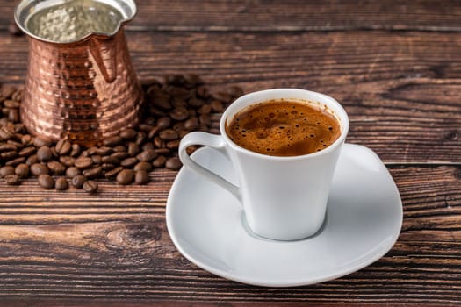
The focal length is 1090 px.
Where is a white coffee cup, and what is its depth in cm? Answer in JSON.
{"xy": [276, 176], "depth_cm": 53.4}
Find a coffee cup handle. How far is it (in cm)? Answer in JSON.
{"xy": [201, 168], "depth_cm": 56.0}
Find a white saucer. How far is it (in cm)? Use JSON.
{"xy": [284, 260], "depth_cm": 54.0}
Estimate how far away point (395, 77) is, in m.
0.729
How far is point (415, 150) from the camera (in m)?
0.654
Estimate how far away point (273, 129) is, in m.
0.560
